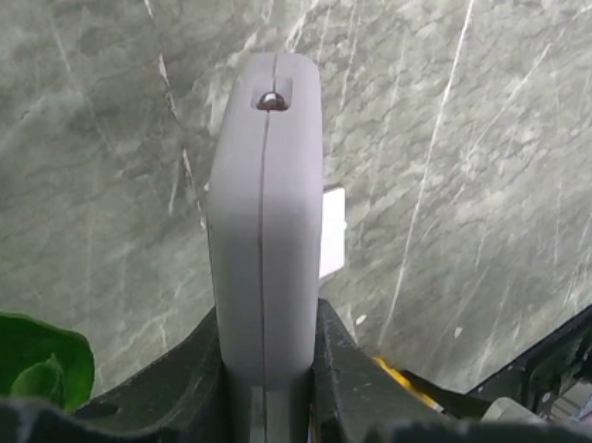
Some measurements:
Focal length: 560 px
From where the camera is, is the point at (174, 178) the more distant one compared to the remote control seen at (262, 212)? Answer yes or no. yes
From where the camera is, is the point at (328, 265) the more distant one compared to the point at (312, 336)? Answer yes or no. yes
From where the camera is, is the point at (233, 58) the more distant one compared to the point at (353, 422)? Answer yes or no. yes
From where the camera is, is the point at (356, 411) the more distant one compared to the point at (589, 241)? Answer yes or no. no
Give me the direct distance from the remote control seen at (262, 212) to the point at (312, 336). 2.9 centimeters
